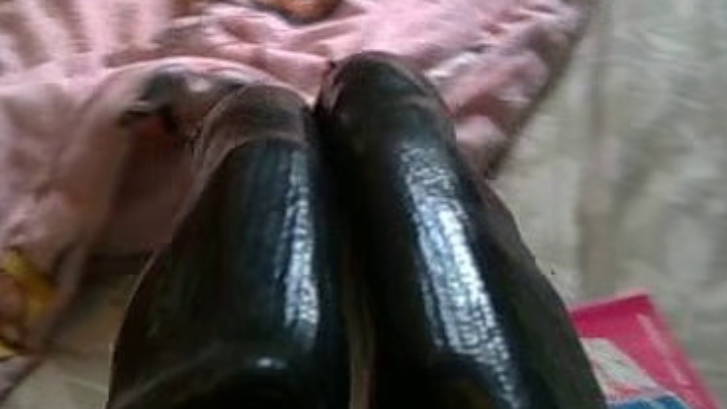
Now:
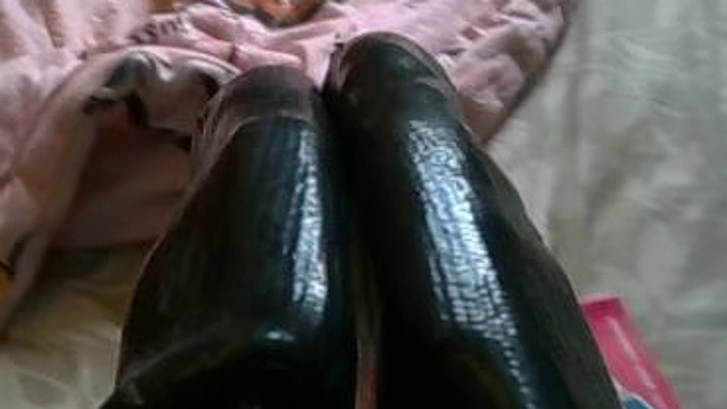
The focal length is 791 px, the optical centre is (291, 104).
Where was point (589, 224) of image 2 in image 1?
[617, 219]
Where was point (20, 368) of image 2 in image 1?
[67, 376]
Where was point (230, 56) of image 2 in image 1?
[257, 60]
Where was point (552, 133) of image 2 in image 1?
[577, 128]
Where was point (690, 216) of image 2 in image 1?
[715, 209]
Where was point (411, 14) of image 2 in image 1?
[432, 9]
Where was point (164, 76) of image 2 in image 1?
[197, 88]
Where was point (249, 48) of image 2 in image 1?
[274, 49]
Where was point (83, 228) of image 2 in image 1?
[120, 236]
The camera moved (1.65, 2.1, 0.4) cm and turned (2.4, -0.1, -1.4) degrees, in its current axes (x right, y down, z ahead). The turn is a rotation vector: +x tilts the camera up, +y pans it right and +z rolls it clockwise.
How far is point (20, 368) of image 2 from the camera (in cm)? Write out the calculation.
Match in image 1: (67, 376)
Lens distortion: small
With the camera's turn undone = (67, 376) rotated by (-2.4, 0.1, 1.4) degrees = (58, 408)
Disparity in y = 408 - 368 = 40 px
Pixels from centre = 408 - 104 = 304 px
Depth = (focal length * move down - pixels from centre * move ahead) / disparity = (791 * 2.1 - 304 * 0.4) / 40 = (1661.1 - 121.6) / 40 = 1539.5 / 40 = 38.5 cm
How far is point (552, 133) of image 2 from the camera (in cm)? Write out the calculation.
Match in image 1: (577, 128)
Lens distortion: small
With the camera's turn undone = (577, 128) rotated by (-2.4, 0.1, 1.4) degrees = (578, 168)
Disparity in y = 168 - 133 = 35 px
Pixels from centre = 168 - 104 = 64 px
Depth = (focal length * move down - pixels from centre * move ahead) / disparity = (791 * 2.1 - 64 * 0.4) / 35 = (1661.1 - 25.6) / 35 = 1635.5 / 35 = 46.7 cm
